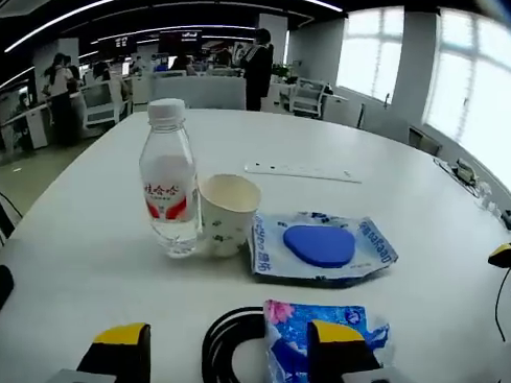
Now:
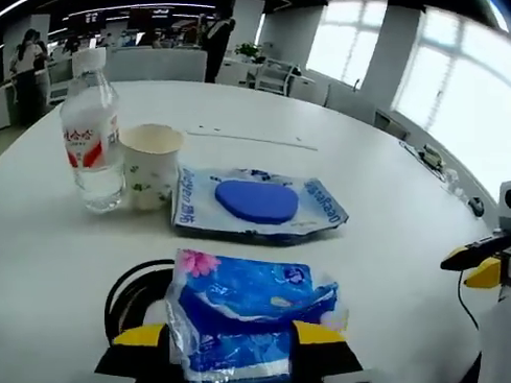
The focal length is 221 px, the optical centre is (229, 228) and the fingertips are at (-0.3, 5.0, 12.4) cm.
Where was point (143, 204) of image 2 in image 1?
[222, 251]
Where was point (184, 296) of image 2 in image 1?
[275, 343]
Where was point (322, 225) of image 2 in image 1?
[376, 266]
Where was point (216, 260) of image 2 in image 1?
[292, 307]
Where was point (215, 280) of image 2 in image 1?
[292, 325]
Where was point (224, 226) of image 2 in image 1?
[296, 273]
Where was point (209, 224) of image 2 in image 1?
[284, 272]
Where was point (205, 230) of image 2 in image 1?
[281, 277]
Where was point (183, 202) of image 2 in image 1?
[259, 251]
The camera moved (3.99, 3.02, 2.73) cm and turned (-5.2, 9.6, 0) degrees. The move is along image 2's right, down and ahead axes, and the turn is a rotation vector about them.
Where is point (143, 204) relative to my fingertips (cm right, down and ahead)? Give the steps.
In image 1: (222, 251)
Lens distortion: too large to triangulate
Estimated depth ≈ 22.1 cm
Right of the camera ≈ -9.0 cm
Down from the camera ≈ -2.6 cm
From the fingertips = (right, down, depth) - fingertips = (-9.0, -2.6, 22.1) - (-0.3, 5.0, 12.4) = (-8.7, -7.6, 9.7) cm
Would the fingertips close on that exact spot? no
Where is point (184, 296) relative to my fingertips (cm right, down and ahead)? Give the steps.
In image 1: (275, 343)
Lens distortion: too large to triangulate
Estimated depth ≈ 13.8 cm
Right of the camera ≈ -2.9 cm
Down from the camera ≈ 4.5 cm
From the fingertips = (right, down, depth) - fingertips = (-2.9, 4.5, 13.8) - (-0.3, 5.0, 12.4) = (-2.6, -0.5, 1.4) cm
Would the fingertips close on that exact spot? maybe
